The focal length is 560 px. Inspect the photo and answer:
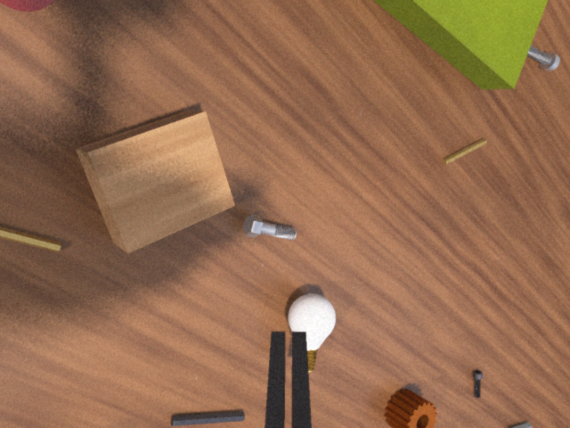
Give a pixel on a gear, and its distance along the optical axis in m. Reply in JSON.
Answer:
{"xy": [410, 411], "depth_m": 0.322}

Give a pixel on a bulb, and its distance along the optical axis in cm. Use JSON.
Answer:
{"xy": [312, 321], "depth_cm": 26.6}

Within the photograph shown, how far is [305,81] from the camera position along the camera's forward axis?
0.267 meters

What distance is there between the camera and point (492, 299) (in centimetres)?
37.3

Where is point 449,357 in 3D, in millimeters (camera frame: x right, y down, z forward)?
(107, 93, 358)

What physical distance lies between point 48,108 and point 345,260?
163 mm

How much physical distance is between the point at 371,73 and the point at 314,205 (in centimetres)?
7.5

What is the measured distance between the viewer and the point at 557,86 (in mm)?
373

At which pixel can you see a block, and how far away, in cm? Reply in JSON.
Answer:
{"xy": [157, 178], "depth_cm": 21.5}

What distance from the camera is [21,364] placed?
0.220 m

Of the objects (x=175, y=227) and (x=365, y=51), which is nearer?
(x=175, y=227)

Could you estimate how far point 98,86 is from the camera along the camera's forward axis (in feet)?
0.716

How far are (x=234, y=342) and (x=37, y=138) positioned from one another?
128 millimetres

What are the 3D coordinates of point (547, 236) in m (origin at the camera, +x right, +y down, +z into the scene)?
(0.188, 0.016, 0.395)

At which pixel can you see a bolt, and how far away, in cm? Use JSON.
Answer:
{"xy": [266, 228], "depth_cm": 26.0}

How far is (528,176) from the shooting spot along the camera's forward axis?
37.2 cm

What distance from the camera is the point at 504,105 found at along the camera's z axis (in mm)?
347

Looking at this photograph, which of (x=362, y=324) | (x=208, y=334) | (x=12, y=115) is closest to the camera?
(x=12, y=115)

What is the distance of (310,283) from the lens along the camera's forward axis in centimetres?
28.9

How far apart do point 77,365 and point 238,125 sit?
12.3cm

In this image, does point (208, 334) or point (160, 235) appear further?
point (208, 334)
